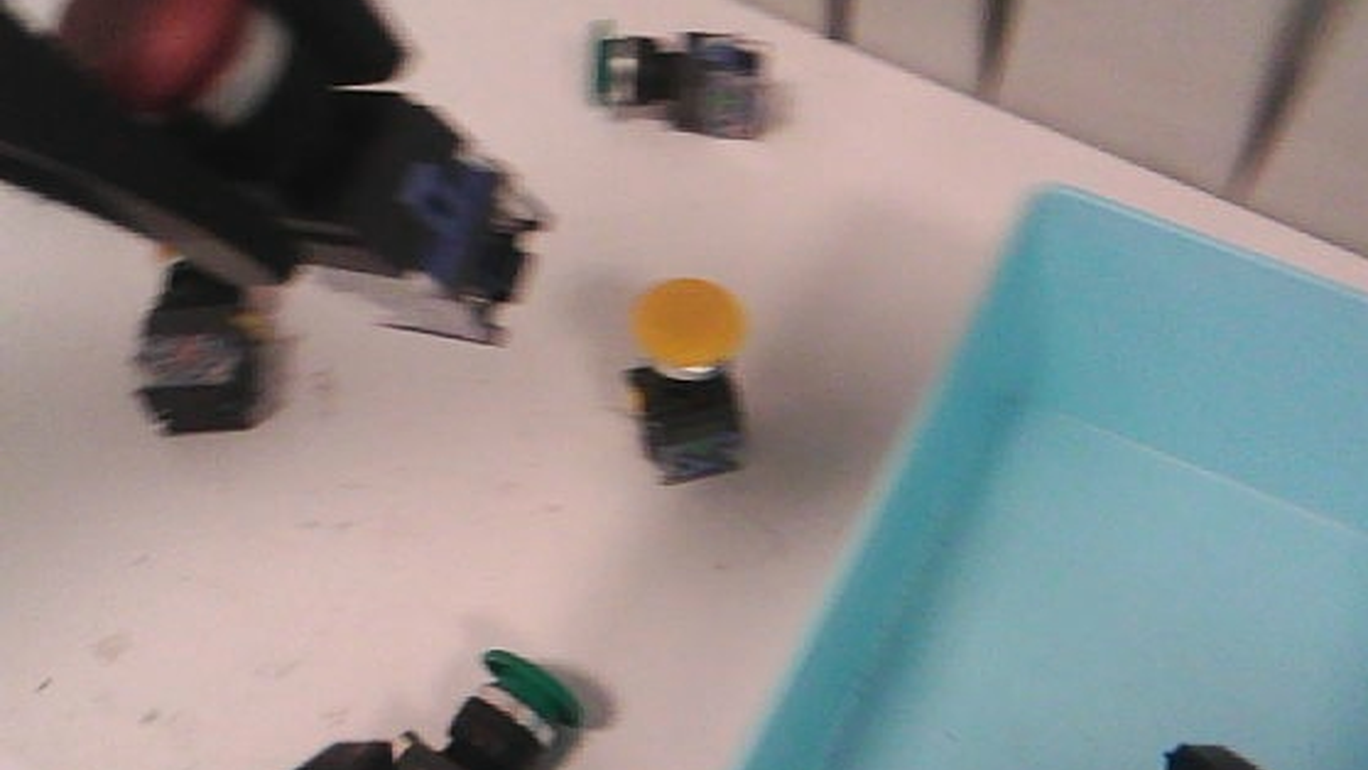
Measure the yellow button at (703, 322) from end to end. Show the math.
Actual size ≈ 3.7 cm
Endpoints: (633, 322), (744, 322)
Apparent size = 744 - 633 = 111 px
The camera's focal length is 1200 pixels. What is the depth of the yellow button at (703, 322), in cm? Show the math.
Depth = focal length * actual size / apparent size = 1200 * 3.7 / 111 = 40.0 cm
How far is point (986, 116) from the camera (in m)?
0.583
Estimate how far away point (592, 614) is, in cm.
43.1
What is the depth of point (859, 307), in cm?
51.8
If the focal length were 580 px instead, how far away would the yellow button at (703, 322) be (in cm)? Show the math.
Depth = focal length * actual size / apparent size = 580 * 3.7 / 111 = 19.3 cm
